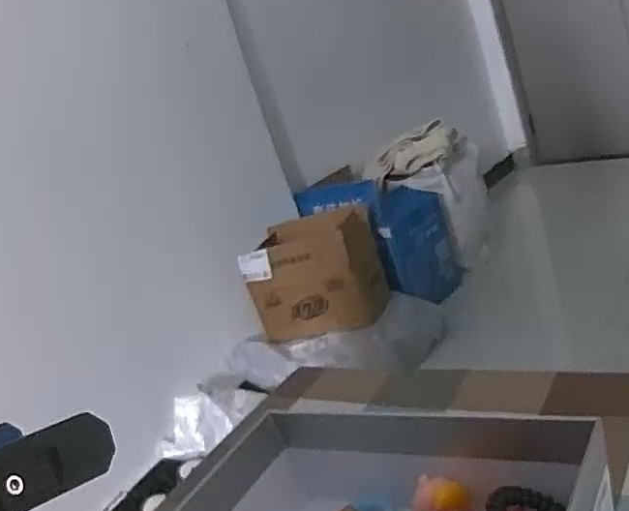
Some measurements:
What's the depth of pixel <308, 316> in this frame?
Roughly 128.5 cm.
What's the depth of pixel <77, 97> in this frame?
Roughly 112.2 cm.
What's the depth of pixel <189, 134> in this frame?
Roughly 131.4 cm.
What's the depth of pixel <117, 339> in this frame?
Roughly 115.7 cm.
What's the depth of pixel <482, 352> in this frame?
Roughly 123.3 cm.
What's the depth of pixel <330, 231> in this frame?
Roughly 121.8 cm.
